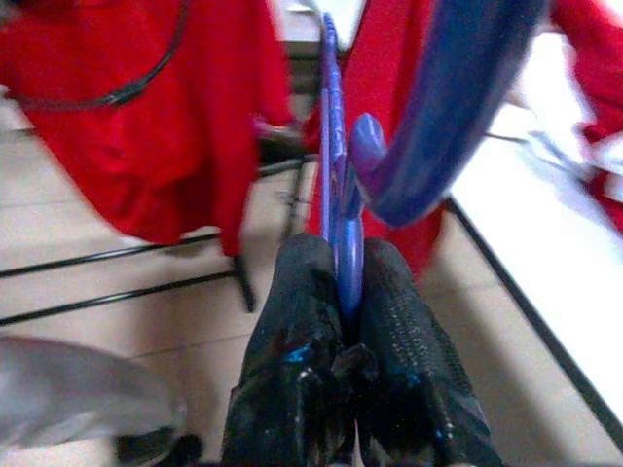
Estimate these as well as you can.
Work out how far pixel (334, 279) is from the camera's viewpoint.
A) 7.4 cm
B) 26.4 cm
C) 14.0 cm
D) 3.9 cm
A
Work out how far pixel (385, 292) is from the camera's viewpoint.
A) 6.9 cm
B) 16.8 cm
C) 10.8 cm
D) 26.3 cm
A
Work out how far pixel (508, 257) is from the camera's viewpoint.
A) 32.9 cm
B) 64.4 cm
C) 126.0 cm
A
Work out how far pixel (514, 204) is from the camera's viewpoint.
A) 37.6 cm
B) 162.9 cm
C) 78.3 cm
A
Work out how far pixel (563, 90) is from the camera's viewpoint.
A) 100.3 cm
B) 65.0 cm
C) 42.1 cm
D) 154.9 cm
C
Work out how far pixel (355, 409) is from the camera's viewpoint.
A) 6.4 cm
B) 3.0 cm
A
